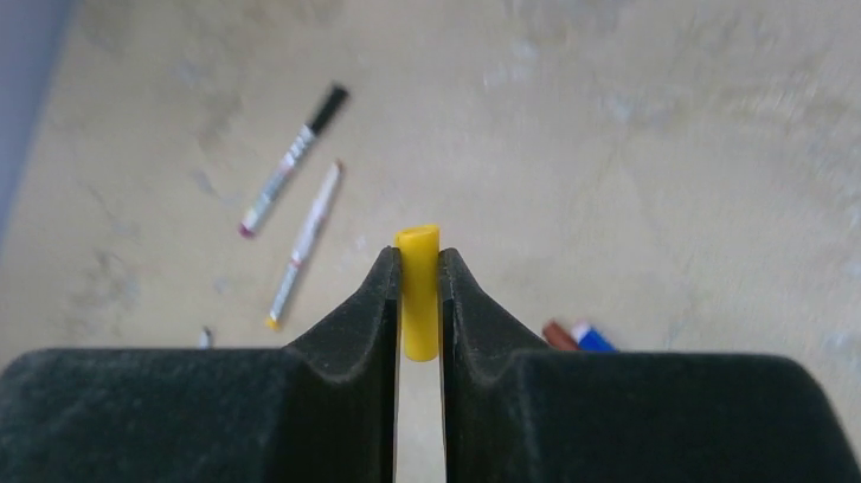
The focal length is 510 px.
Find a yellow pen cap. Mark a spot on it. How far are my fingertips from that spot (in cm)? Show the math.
Where the fingertips would meet: pixel (421, 260), depth ≈ 15.0 cm
Yellow pen cap: pixel (418, 270), depth ≈ 13.4 cm
Ahead = object depth - fingertip depth = 13.4 - 15.0 = -1.6 cm
Right of the fingertips ≈ -0.1 cm
Down from the fingertips ≈ 0.1 cm
Total distance = √(ahead² + right² + down²) = √((-1.6)² + (-0.1)² + 0.1²) = 1.6 cm
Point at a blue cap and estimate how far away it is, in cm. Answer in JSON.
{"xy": [591, 335], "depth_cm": 28.3}
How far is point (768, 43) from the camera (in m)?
0.280
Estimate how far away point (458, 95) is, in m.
0.355
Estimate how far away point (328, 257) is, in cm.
37.7
